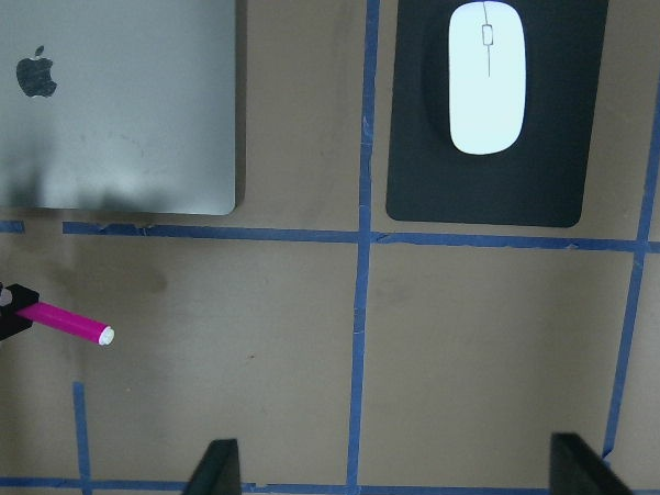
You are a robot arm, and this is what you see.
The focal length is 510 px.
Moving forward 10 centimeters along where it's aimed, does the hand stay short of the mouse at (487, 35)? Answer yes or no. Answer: yes
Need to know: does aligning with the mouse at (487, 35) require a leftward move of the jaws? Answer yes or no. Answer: no
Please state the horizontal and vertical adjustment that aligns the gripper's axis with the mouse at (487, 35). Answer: right 8.6 centimeters / up 20.1 centimeters
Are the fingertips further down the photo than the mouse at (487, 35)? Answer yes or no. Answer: yes
